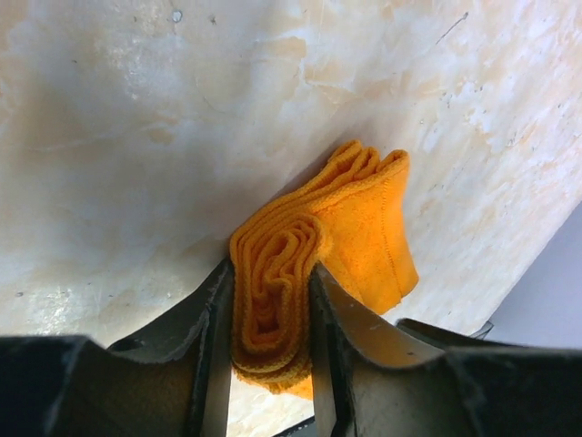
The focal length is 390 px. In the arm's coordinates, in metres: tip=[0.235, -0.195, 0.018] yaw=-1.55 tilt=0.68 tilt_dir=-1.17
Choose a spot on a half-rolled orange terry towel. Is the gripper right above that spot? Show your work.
Half-rolled orange terry towel: at (352, 218)
Going straight down, the gripper lands at: (253, 253)
Offset right in the image: about 0.041 m
Offset up in the image: about 0.007 m
Image right, in the arm's axes = (cos(yaw), sin(yaw)) = (cos(-1.55), sin(-1.55)) = (0.021, -1.000)
Image up, in the arm's axes = (-sin(yaw), cos(yaw)) = (1.000, 0.021)
Move = offset right * image right + offset up * image up = 0.041 * (0.021, -1.000) + 0.007 * (1.000, 0.021) = (0.008, -0.041) m
New position = tip + move = (0.235, -0.195) + (0.008, -0.041) = (0.243, -0.236) m
Distance to move = sqrt(0.008^2 + (-0.041)^2) = 0.042 m
Lined up (within 0.02 m)? 0.042 >= 0.02, so no
